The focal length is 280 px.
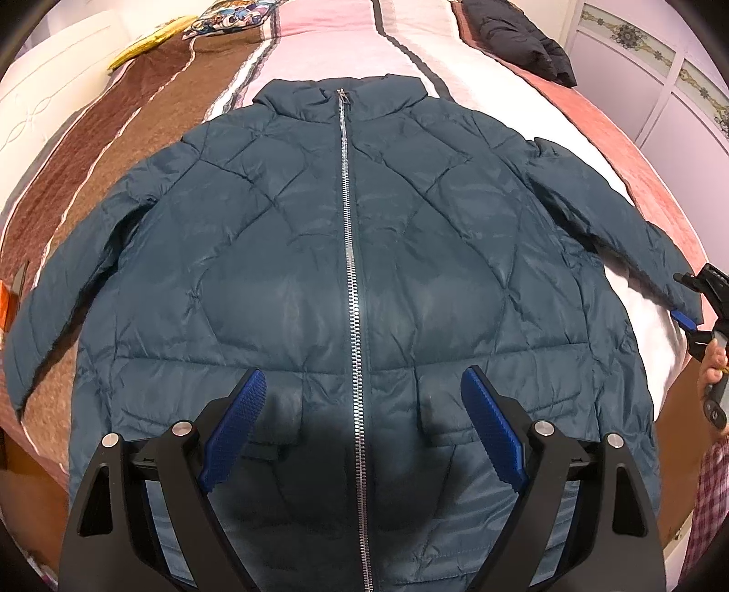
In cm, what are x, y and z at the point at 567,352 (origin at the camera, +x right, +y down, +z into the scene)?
(16.2, 4.1, 17.5)

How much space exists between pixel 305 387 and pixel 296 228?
0.118 meters

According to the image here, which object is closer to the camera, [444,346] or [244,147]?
[444,346]

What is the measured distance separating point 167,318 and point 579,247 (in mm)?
374

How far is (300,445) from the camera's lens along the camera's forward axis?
14.8cm

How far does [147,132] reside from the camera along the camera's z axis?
13.69 inches

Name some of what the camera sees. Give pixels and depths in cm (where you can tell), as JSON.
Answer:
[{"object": "dark teal quilted puffer jacket", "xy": [346, 273], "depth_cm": 18.8}, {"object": "striped bed", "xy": [606, 137]}]

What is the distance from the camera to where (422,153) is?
25.6cm

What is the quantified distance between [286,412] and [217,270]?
0.111 metres

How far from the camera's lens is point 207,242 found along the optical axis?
0.199 m

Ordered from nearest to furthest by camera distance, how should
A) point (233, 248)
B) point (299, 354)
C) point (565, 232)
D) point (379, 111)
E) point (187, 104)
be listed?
point (299, 354) → point (233, 248) → point (565, 232) → point (379, 111) → point (187, 104)

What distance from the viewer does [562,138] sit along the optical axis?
0.347m

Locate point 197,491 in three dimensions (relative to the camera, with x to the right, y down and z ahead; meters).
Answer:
(-0.038, 0.045, 0.046)

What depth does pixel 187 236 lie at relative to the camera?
0.660 feet

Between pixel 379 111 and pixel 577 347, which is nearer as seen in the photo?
pixel 577 347

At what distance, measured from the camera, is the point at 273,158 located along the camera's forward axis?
0.250m

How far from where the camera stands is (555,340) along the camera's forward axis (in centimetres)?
18.0
